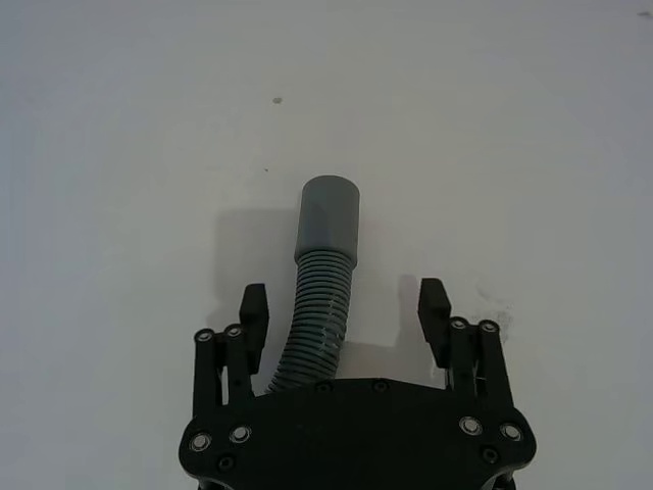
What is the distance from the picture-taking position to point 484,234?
19.8cm

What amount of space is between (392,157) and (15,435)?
0.20m

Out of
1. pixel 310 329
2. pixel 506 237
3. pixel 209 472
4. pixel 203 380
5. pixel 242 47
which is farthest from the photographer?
pixel 242 47

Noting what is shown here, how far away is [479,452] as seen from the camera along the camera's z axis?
0.322 feet

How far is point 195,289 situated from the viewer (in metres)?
0.18

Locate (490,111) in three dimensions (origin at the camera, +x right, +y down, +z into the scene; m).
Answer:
(0.092, -0.076, 0.228)

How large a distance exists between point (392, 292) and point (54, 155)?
7.40 inches

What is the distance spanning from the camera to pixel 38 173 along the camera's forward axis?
204 millimetres

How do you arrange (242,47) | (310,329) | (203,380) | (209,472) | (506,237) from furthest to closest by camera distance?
(242,47) > (506,237) > (310,329) > (203,380) > (209,472)

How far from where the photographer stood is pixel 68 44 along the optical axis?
0.25 metres

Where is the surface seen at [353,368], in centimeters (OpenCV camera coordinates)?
(1.1, 5.2, 17.0)

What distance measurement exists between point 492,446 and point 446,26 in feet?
0.81

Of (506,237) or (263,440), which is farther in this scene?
(506,237)

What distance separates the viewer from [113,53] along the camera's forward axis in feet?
0.80

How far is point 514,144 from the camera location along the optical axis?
0.22m

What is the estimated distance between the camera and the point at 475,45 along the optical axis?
0.815 ft

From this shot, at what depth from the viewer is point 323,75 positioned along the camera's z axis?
0.768 ft

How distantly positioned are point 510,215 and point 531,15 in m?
0.15

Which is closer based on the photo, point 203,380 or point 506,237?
point 203,380

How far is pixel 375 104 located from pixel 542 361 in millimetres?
156

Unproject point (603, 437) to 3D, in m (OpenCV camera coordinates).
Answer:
(0.111, 0.078, 0.160)

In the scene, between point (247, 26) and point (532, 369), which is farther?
point (247, 26)

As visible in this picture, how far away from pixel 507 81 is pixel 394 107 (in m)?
0.07
